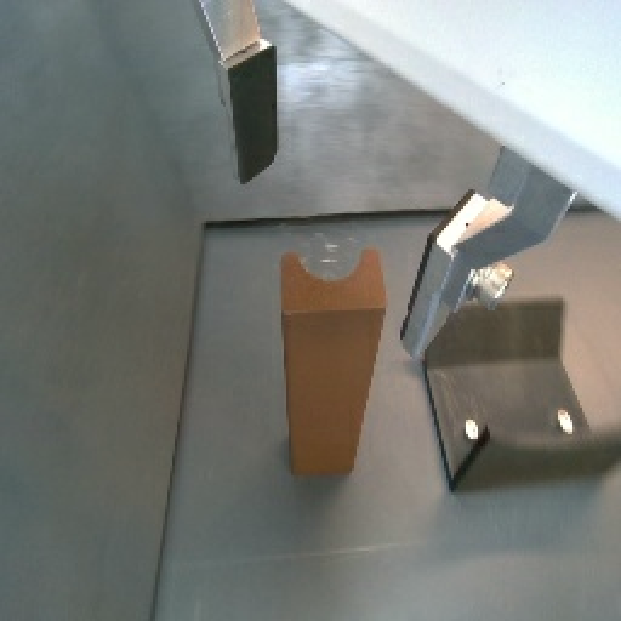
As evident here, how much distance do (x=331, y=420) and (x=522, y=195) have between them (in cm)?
16.5

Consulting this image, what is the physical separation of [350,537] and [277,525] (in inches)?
2.04

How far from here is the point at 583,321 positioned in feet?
1.16

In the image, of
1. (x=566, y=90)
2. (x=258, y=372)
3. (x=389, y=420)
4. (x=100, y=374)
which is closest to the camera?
(x=566, y=90)

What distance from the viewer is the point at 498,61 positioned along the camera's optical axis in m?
0.07

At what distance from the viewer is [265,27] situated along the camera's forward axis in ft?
1.27

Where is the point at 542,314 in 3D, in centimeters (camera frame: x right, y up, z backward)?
(20.2, -0.1, -31.8)

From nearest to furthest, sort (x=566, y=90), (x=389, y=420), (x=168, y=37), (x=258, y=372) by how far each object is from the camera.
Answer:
(x=566, y=90), (x=389, y=420), (x=258, y=372), (x=168, y=37)

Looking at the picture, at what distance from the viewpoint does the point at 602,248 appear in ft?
1.30

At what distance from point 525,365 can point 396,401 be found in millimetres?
115

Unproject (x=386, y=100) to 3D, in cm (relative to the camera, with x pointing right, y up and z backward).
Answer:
(8.8, 16.8, -39.9)

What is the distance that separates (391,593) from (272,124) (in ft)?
0.76

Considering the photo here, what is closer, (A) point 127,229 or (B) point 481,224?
(B) point 481,224

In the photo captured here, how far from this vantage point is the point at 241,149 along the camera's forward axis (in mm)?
143

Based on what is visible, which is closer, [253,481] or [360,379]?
[360,379]

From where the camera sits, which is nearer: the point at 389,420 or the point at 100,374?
the point at 100,374

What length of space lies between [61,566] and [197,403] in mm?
126

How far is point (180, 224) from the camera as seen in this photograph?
374 millimetres

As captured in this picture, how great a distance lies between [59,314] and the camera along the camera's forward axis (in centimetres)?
25.3

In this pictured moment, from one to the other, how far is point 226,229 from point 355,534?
0.26m

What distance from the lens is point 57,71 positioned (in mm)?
318

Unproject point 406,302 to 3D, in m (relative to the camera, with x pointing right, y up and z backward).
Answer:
(0.099, 0.008, -0.365)

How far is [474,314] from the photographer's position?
316mm
